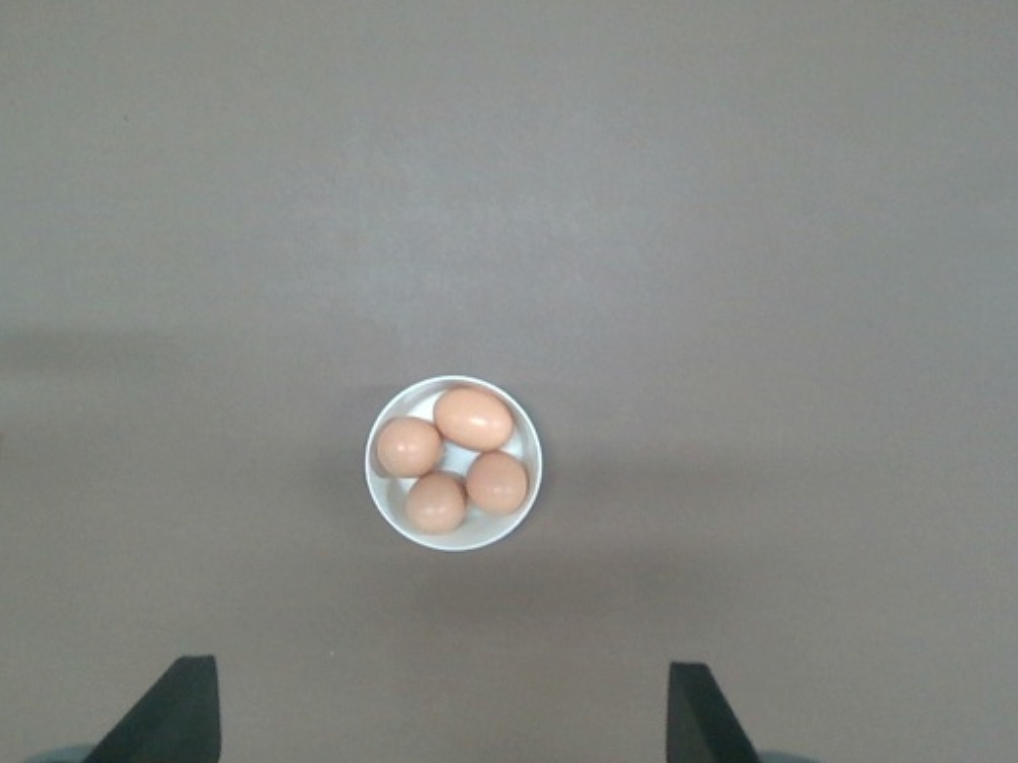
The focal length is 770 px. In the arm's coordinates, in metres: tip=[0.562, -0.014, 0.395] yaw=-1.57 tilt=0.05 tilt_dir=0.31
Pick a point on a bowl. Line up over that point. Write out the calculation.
Bowl: pixel (388, 495)
Going straight down, the gripper lands at: (489, 454)
Offset right in the picture ≈ -0.070 m
Offset up in the picture ≈ -0.028 m
Picture right, in the arm's axes = (cos(yaw), sin(yaw)) = (cos(-1.57), sin(-1.57)) = (0.001, -1.000)
Picture up, in the arm's axes = (-sin(yaw), cos(yaw)) = (1.000, 0.001)
Move = offset right × picture right + offset up × picture up = -0.070 × (0.001, -1.000) + (-0.028) × (1.000, 0.001) = (-0.028, 0.070) m
New position = tip + move = (0.562, -0.014) + (-0.028, 0.070) = (0.534, 0.056) m
Distance to move = √((-0.028)² + 0.070²) = 0.075 m
Lined up to begin with (within 0.02 m)? 0.075 ≥ 0.02, so no
